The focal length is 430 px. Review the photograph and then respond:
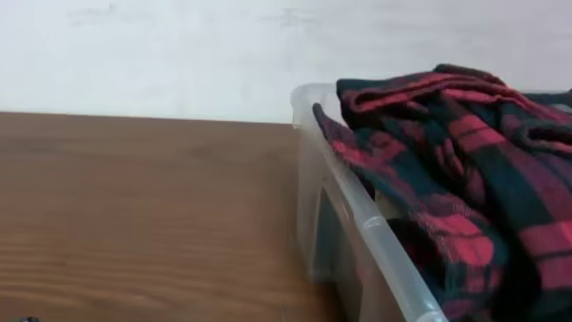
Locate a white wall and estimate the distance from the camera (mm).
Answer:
[144, 24], 540 mm

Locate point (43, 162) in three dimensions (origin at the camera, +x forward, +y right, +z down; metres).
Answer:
(0.466, -0.277, 0.002)

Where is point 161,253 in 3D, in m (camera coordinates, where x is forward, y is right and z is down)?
(0.360, -0.107, 0.079)

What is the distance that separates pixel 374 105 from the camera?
283 mm

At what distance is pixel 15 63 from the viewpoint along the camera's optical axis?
0.543m

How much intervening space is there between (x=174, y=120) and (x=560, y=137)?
0.473 m

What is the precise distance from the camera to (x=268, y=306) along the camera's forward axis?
0.323 metres

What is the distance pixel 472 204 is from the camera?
0.730 feet

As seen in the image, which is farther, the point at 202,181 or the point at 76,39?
the point at 76,39

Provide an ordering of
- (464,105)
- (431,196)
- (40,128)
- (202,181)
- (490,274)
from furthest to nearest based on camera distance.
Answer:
(40,128), (202,181), (464,105), (431,196), (490,274)

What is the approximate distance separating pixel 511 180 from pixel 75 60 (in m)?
0.530

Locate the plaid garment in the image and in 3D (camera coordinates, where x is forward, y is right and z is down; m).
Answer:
(515,197), at (0.208, 0.104, 0.017)

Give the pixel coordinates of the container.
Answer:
(363, 244)

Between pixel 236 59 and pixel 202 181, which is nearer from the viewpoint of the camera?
pixel 202 181

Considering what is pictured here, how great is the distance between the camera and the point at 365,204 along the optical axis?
0.211 metres

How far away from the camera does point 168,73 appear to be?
0.573 meters

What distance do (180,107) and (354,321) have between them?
0.395 m

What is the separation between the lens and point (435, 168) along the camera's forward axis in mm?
252

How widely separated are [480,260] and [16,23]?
0.582 metres

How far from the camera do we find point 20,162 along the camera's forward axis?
18.11 inches
